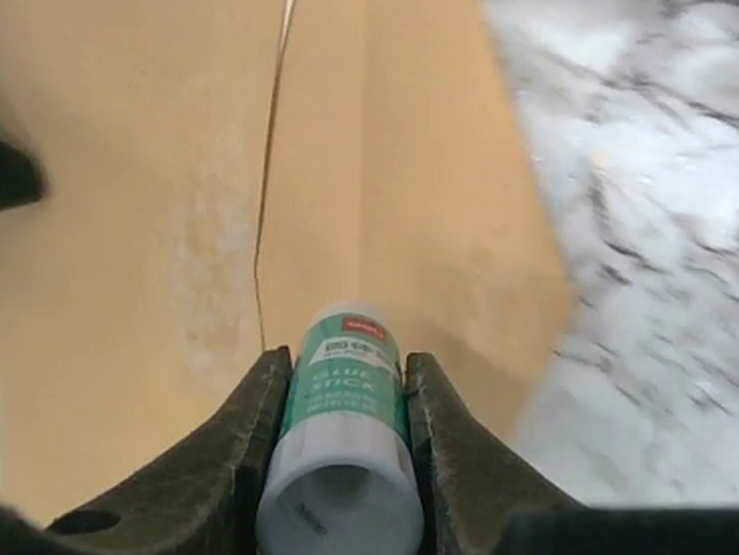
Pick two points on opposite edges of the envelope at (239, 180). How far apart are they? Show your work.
Physical span ~ 13.6 cm
Endpoints: (48, 189), (528, 167)
Apparent span = sqrt((528 - 48)**2 + (189 - 167)**2) = 481 px
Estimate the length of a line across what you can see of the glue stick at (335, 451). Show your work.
Physical span ~ 1.6 cm
Endpoints: (275, 451), (409, 451)
Apparent span = 409 - 275 = 134 px
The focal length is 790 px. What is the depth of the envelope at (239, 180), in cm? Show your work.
Distance = focal length * physical span / apparent span = 790 * 13.6 / 481 = 22.3 cm
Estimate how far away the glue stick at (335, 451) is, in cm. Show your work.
Distance = focal length * physical span / apparent span = 790 * 1.6 / 134 = 9.4 cm
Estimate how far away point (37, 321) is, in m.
0.232
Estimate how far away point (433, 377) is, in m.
0.128
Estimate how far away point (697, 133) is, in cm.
19.8
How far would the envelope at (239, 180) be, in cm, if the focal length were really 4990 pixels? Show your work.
Distance = focal length * physical span / apparent span = 4990 * 13.6 / 481 = 141.1 cm
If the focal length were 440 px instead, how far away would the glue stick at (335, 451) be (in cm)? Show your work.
Distance = focal length * physical span / apparent span = 440 * 1.6 / 134 = 5.3 cm
